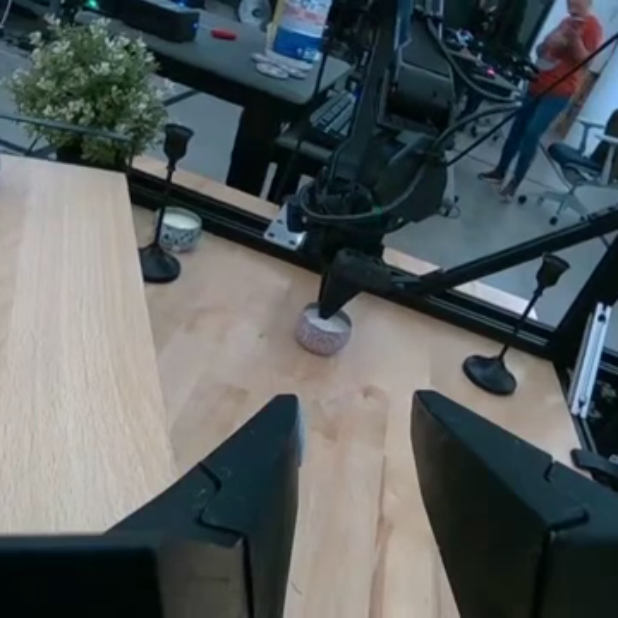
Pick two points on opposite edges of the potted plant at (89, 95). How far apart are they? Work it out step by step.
Real span ~ 14.5 cm
Edges: (56, 147), (126, 38)
Span in the image = sqrt((126 - 56)**2 + (147 - 38)**2) = 130 px
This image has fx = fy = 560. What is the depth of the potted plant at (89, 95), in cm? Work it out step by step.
Depth = focal length * real span / span in the image = 560 * 14.5 / 130 = 62.5 cm
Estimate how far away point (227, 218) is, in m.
0.80
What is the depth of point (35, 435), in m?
0.24
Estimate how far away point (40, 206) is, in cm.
40.7
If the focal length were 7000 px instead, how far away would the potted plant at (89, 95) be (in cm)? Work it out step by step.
Depth = focal length * real span / span in the image = 7000 * 14.5 / 130 = 780.8 cm
